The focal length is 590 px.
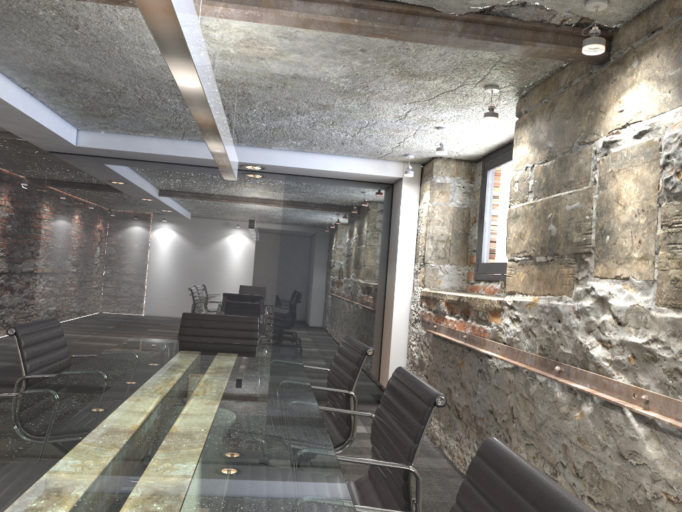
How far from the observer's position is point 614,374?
2077 mm

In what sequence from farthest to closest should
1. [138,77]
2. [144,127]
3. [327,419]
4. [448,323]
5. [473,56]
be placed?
[144,127]
[448,323]
[138,77]
[327,419]
[473,56]

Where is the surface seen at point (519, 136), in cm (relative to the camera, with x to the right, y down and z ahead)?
(93, -62, 307)

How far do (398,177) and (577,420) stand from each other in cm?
309

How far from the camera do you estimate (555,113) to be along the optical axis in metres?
2.69

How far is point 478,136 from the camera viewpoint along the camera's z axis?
13.2 ft

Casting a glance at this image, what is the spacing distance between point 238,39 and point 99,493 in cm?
210

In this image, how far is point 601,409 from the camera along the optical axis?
2128 mm

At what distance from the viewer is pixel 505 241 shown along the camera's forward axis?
13.6 ft

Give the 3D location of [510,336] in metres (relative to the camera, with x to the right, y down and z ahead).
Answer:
(0.85, 0.40, 2.95)

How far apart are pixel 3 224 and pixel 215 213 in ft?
5.85

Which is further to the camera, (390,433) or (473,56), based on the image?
(473,56)

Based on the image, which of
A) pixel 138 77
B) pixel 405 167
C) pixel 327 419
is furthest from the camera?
pixel 405 167

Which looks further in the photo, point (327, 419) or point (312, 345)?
point (312, 345)

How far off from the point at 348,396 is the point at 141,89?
2.24 m

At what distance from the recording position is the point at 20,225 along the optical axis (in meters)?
5.07

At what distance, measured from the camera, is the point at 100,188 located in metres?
5.16

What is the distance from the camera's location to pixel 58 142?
183 inches

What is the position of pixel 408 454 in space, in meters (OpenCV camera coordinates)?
(0.18, 0.53, 1.58)

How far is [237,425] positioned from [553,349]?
4.97 ft

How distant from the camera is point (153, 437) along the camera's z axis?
143 cm

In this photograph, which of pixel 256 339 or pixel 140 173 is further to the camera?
pixel 140 173

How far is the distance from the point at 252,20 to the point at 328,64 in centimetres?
71
